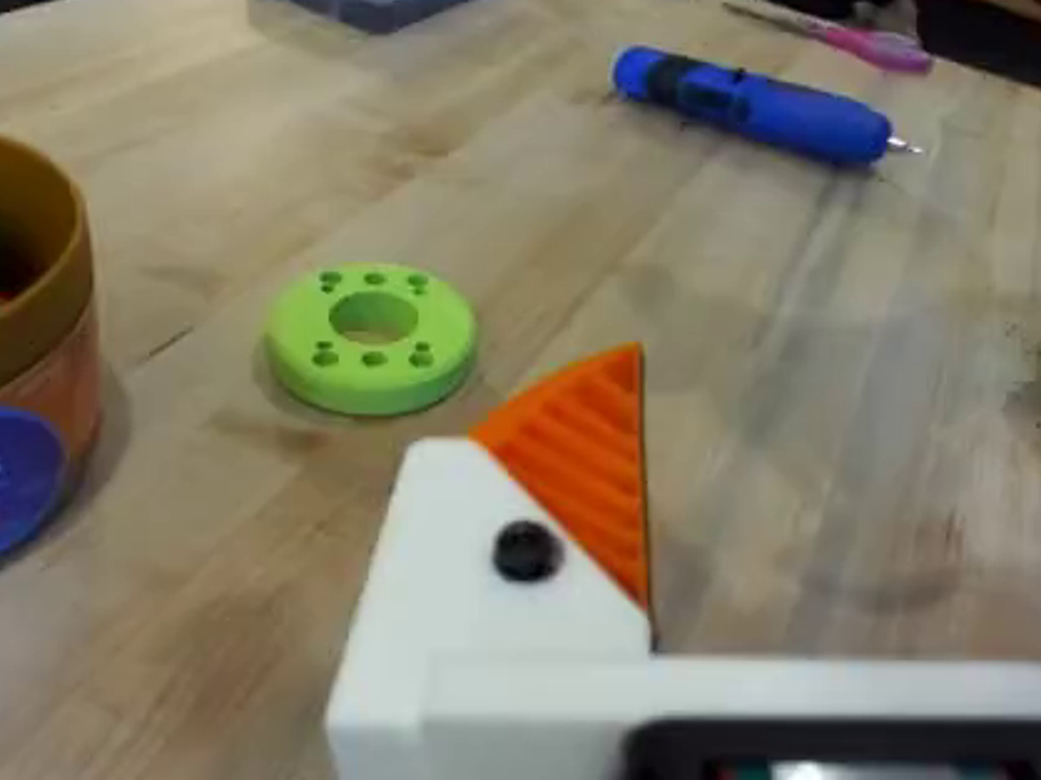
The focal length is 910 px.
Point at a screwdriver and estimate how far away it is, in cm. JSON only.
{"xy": [753, 105], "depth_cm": 64.4}
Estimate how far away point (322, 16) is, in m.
0.696
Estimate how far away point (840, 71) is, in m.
0.825
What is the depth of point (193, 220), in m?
0.461
